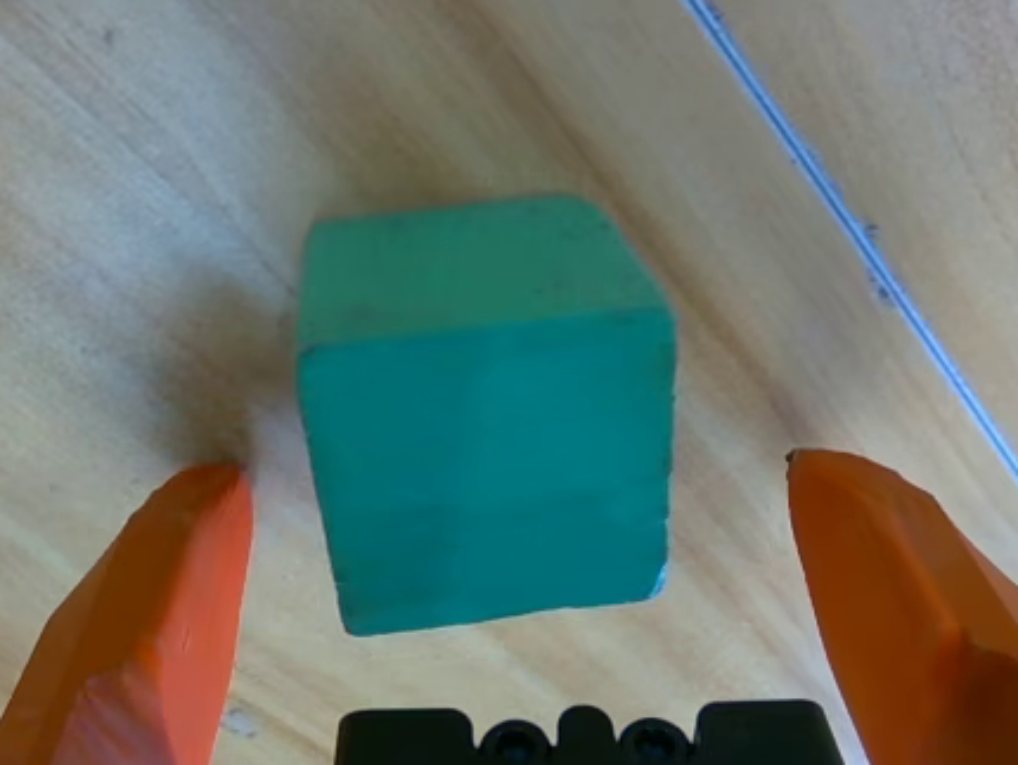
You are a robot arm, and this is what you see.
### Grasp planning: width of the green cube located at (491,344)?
Around 0.040 meters.

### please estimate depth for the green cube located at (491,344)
Around 0.097 meters.

